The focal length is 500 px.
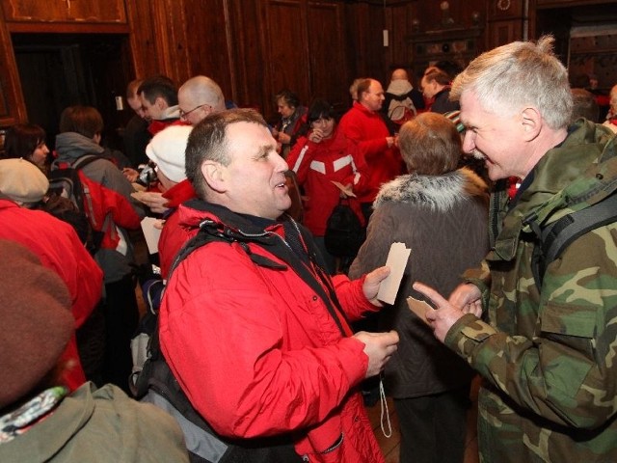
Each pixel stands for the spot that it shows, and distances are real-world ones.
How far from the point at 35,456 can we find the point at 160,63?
6.14 metres

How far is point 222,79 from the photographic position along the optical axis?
692cm

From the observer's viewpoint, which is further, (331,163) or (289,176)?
(331,163)

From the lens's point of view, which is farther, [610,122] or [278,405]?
[610,122]

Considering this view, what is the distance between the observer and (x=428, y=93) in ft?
17.0

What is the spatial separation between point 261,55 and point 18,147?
468cm

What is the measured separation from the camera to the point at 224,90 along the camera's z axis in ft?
22.8

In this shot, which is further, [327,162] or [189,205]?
[327,162]

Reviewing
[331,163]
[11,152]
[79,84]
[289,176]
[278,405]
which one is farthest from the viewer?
[79,84]

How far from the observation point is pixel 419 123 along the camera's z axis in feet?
7.20

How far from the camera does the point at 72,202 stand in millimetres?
2900

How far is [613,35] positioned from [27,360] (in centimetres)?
1102

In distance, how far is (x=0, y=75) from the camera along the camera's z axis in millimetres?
4898

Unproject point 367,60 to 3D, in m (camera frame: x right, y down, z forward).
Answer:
(1.12, -3.24, 9.43)

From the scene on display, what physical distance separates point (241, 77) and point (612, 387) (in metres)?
6.72

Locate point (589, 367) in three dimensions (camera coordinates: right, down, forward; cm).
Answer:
(65, 32, 116)

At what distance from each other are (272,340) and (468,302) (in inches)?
33.4

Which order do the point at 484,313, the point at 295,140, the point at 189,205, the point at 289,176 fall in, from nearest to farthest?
the point at 189,205, the point at 484,313, the point at 289,176, the point at 295,140

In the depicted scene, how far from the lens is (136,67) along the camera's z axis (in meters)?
5.96

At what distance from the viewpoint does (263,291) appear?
1.27m

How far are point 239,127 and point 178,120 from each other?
7.39 ft

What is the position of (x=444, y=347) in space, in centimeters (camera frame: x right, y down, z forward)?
(59, 50, 215)

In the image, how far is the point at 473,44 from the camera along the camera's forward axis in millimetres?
8766
